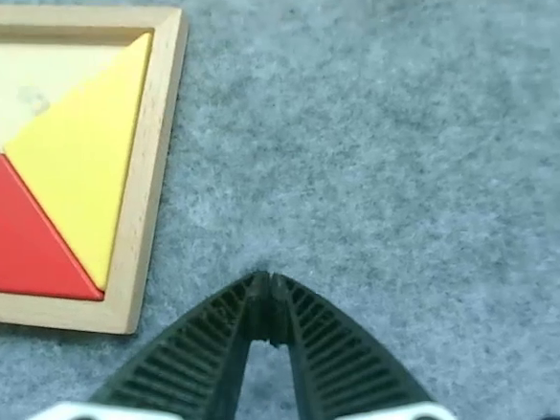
> What is the depth value of the tray at (146, 144), in cm?
15.2 cm.
> Quick one: point (386, 368) or point (393, 246), which is farther out from the camera?
Point (393, 246).
> Point (214, 311) — depth, in cm?
10.6 cm.
> Kindly provide the distance between point (118, 37) and the tray at (146, 144). Give it in cm.
4.9 cm.
> What's the camera depth reading for point (118, 37), in cm?
16.8 cm.
> point (235, 320) further from lens than point (431, 34)
No.
> In three-dimensional space, how far apart are point (393, 246) and point (235, 320), in cm?
6.3 cm.
